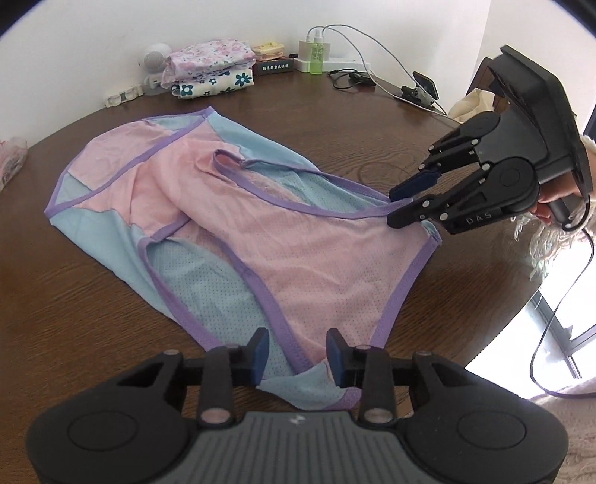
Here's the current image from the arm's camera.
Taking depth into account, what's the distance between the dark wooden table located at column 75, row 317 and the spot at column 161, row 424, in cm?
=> My estimate is 21 centimeters.
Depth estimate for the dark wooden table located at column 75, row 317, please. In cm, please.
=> Roughly 18 centimeters.
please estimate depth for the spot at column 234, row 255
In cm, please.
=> About 22 centimeters.
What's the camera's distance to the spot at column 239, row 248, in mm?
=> The depth is 222 millimeters.
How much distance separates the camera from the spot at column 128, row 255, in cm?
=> 22 centimeters, roughly.
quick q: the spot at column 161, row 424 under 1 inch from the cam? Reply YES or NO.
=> NO.
